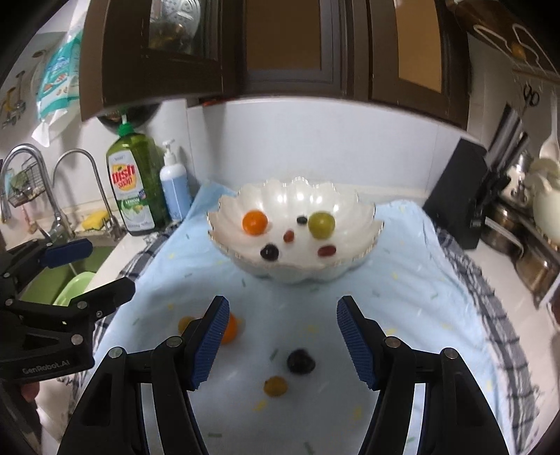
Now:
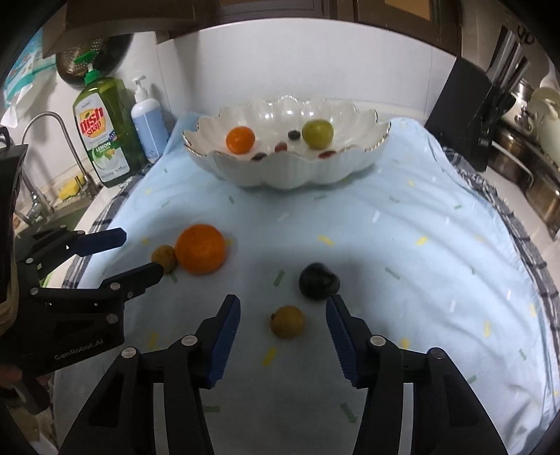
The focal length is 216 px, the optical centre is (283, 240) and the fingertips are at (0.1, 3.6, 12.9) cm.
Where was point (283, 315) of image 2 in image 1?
[273, 381]
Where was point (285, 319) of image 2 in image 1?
[274, 384]
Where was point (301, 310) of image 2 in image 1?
[286, 380]
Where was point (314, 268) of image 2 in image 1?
[299, 352]
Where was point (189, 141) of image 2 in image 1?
[211, 224]
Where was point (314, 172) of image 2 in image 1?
[310, 276]
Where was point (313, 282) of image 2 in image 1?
[296, 364]
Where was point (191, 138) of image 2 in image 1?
[213, 220]
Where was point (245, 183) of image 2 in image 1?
[255, 272]
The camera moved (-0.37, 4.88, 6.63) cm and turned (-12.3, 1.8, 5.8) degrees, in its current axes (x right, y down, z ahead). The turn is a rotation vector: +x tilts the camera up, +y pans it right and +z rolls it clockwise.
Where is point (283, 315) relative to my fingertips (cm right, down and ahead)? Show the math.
Match in image 1: (273, 381)
Lens distortion: too large to triangulate
Depth ≈ 13.4 cm
Right of the camera ≈ 0.1 cm
Down from the camera ≈ 4.8 cm
From the fingertips = (right, down, depth) − fingertips = (0.1, 4.8, 13.4) − (0.1, 3.6, 12.9) = (0.0, 1.2, 0.5) cm
Between the fingers? maybe
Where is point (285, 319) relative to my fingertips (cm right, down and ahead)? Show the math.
Match in image 1: (274, 384)
Lens distortion: too large to triangulate
Depth ≈ 13.2 cm
Right of the camera ≈ 0.2 cm
Down from the camera ≈ 5.0 cm
From the fingertips = (right, down, depth) − fingertips = (0.2, 5.0, 13.2) − (0.1, 3.6, 12.9) = (0.1, 1.4, 0.3) cm
Between the fingers? maybe
